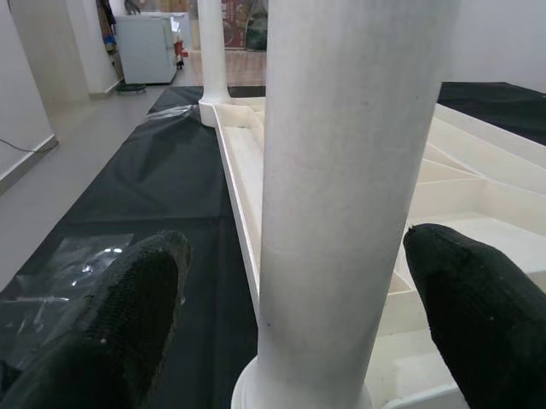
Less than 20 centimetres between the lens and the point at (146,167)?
no
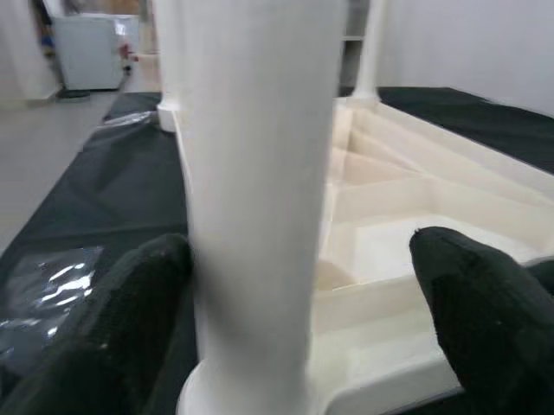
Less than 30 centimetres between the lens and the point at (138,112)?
no
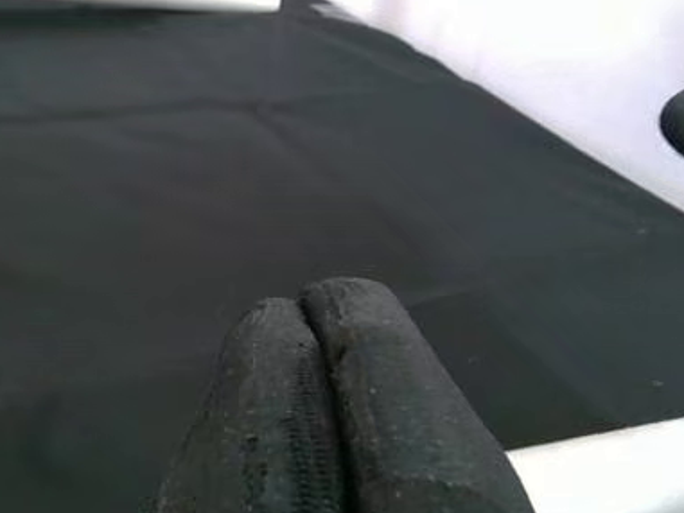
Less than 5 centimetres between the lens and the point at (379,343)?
no
